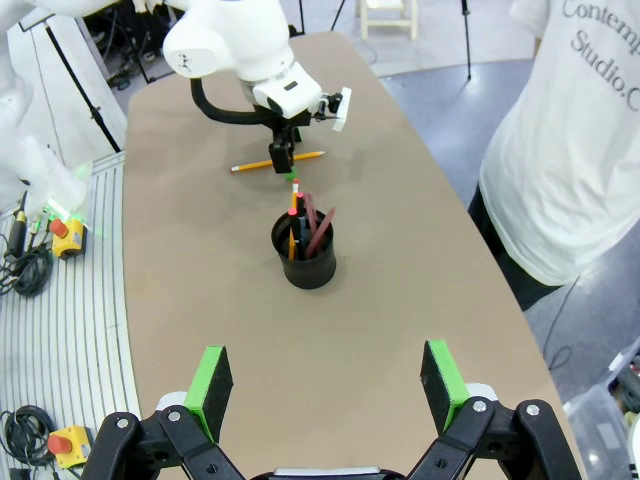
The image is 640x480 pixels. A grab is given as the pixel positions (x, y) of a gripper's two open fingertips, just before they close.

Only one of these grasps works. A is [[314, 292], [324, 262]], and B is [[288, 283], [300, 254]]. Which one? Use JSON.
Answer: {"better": "B", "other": "finger_hits_object"}

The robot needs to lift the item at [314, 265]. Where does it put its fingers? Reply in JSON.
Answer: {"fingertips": [[282, 274], [336, 244]]}

